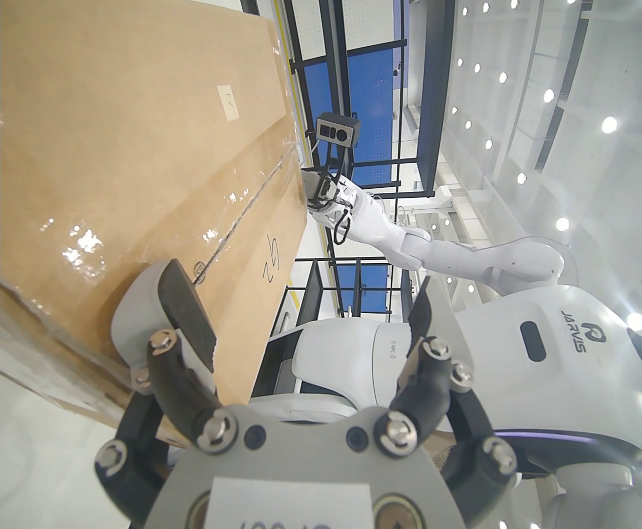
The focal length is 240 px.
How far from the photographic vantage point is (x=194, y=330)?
86mm

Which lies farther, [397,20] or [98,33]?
[397,20]

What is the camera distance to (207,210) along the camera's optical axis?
0.136m

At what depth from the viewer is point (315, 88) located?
2.501 meters

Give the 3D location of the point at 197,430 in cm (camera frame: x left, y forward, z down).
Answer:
(2.8, 5.9, 4.1)

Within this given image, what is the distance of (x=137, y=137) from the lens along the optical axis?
0.094 metres

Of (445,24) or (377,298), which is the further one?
(377,298)

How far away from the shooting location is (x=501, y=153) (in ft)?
14.402

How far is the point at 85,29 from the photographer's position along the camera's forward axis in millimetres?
71

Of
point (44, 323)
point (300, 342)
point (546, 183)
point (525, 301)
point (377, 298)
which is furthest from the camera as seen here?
point (546, 183)

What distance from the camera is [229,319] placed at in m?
0.160

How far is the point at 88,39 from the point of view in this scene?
2.83 inches

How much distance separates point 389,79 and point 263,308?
2.967m

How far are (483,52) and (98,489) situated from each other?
23.448 ft

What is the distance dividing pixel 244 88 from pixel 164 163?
11.2 cm

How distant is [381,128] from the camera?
8.622 feet

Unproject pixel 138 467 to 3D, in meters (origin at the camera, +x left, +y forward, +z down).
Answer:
(0.045, 0.059, 0.053)

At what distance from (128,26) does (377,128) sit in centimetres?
307.0

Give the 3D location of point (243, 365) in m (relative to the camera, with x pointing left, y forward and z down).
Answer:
(0.047, 0.178, 0.072)

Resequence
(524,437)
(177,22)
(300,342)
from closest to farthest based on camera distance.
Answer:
(177,22), (524,437), (300,342)

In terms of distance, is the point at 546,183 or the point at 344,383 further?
the point at 546,183

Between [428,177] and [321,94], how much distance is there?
2.221m

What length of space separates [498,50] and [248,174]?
669.6 cm
